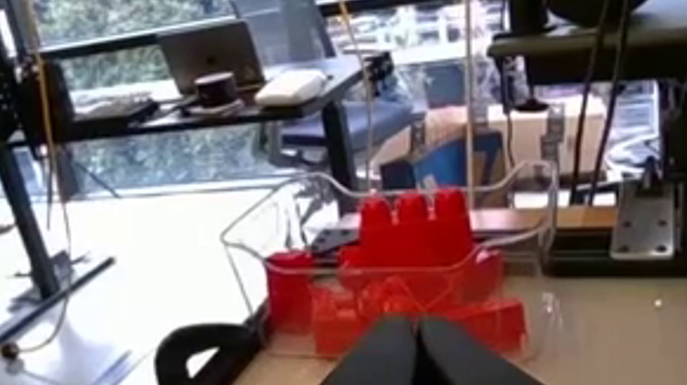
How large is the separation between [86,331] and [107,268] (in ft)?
1.959

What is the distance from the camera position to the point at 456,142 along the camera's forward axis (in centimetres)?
286.6

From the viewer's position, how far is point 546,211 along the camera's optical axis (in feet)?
2.400

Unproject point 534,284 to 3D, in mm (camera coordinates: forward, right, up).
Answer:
(666, 165, -80)

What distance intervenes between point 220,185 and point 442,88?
3.647 feet

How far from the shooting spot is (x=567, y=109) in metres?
1.067

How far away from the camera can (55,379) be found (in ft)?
7.858

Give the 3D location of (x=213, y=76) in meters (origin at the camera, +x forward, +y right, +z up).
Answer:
(2.187, -0.372, 0.328)

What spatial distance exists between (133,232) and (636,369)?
3272 millimetres

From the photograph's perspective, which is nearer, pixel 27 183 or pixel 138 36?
pixel 27 183

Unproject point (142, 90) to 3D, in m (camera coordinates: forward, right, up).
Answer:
(2.505, -0.660, 0.331)

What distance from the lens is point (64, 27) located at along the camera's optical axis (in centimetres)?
363.0

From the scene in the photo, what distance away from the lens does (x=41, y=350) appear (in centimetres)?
261.8

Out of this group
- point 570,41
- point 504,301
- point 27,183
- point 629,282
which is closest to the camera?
point 504,301

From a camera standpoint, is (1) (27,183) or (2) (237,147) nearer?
(1) (27,183)

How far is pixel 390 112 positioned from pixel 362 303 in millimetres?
2333

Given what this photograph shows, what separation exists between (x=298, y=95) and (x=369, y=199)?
138.2 centimetres

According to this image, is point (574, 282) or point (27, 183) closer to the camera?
point (574, 282)

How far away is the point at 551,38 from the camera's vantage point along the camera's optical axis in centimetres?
98.8

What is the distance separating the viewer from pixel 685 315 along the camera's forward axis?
576 mm

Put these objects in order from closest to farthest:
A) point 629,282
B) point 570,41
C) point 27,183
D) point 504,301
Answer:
point 504,301 < point 629,282 < point 570,41 < point 27,183

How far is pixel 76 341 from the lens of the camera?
2.628 meters

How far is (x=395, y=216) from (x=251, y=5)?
86.04 inches
